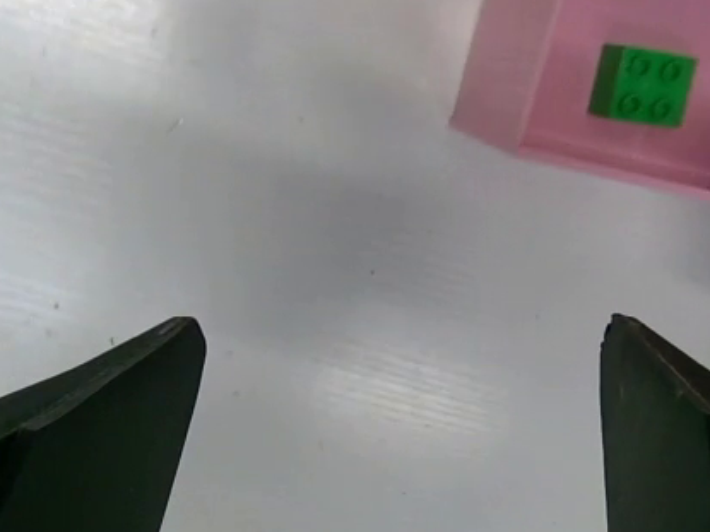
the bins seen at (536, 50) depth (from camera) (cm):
23
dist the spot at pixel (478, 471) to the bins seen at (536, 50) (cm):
23
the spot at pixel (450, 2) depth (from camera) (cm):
28
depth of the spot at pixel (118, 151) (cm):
27
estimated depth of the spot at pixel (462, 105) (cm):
28
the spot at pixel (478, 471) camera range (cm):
36
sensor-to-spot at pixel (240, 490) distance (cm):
34
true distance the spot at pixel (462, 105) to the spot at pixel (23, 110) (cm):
17
